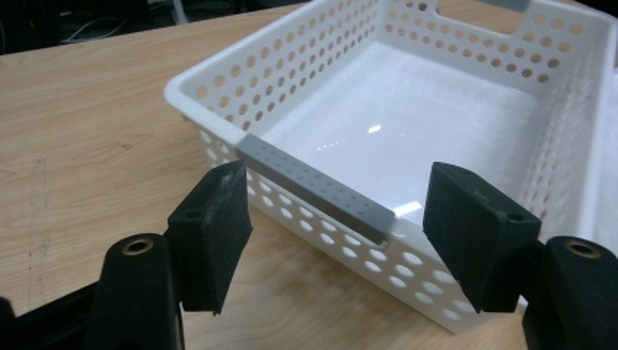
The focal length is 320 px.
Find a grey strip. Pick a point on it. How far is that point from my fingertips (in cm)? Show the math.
Where the fingertips would meet: pixel (337, 193), depth: about 11.2 cm
Grey strip: pixel (314, 191), depth: about 13.4 cm
Ahead = object depth - fingertip depth = 13.4 - 11.2 = 2.2 cm
Right of the fingertips: about -0.8 cm
Down from the fingertips: about 0.1 cm
Total distance = sqrt(ahead^2 + right^2 + down^2) = sqrt(2.2^2 + (-0.8)^2 + 0.1^2) = 2.3 cm
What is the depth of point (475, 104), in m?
0.305
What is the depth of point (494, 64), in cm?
32.0
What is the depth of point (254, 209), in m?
0.221
